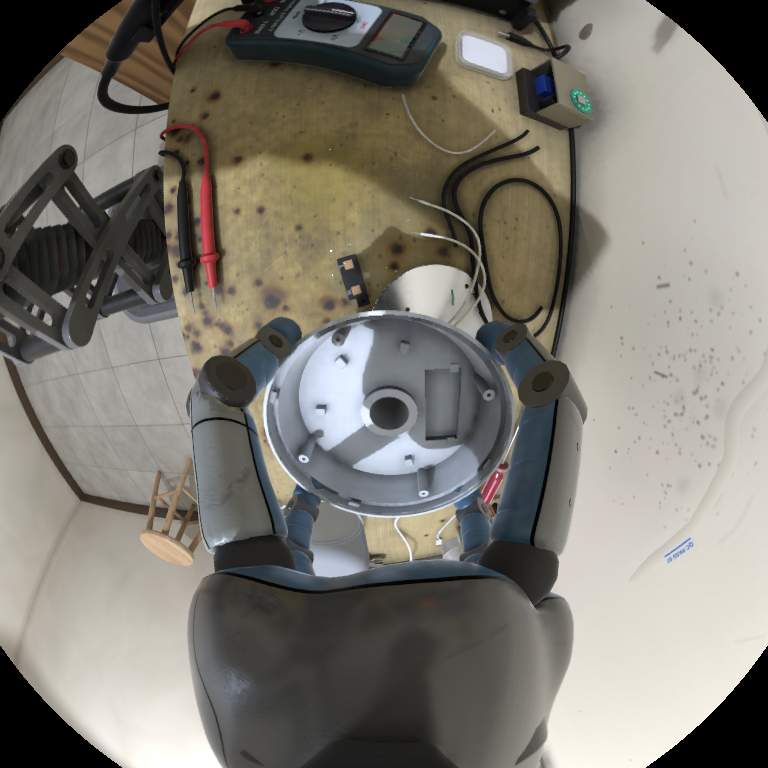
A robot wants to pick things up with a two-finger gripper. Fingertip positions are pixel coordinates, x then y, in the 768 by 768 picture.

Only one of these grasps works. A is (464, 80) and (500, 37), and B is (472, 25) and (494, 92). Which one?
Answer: B

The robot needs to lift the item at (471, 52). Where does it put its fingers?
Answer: [[478, 86], [481, 29]]

